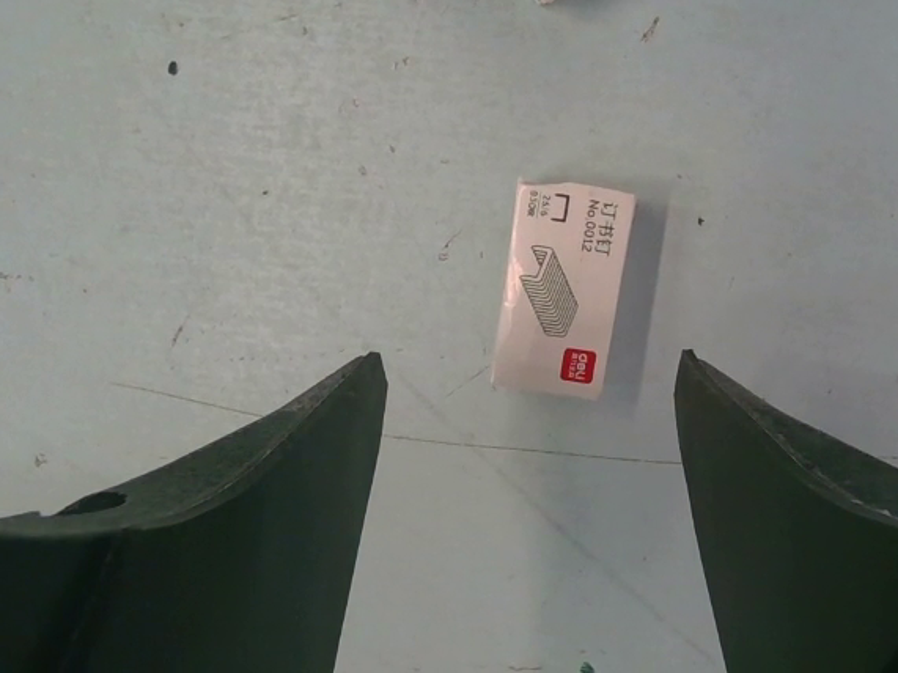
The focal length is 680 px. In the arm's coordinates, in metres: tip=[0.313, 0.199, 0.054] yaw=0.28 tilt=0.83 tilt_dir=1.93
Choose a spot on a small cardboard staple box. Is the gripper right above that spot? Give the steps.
Small cardboard staple box: at (571, 216)
Spot straight below the gripper: (535, 355)
Offset right in the image ≈ 0.009 m
Offset up in the image ≈ 0.035 m
Image right, in the arm's axes = (cos(yaw), sin(yaw)) = (cos(0.28), sin(0.28)) = (0.961, 0.276)
Image up, in the arm's axes = (-sin(yaw), cos(yaw)) = (-0.276, 0.961)
Move = offset right × image right + offset up × image up = 0.009 × (0.961, 0.276) + 0.035 × (-0.276, 0.961) = (-0.001, 0.036) m
Target = tip + move = (0.313, 0.199) + (-0.001, 0.036) = (0.312, 0.235) m
Length of the move = √((-0.001)² + 0.036²) = 0.036 m
Lined up (within 0.02 m)? 0.036 ≥ 0.02, so no
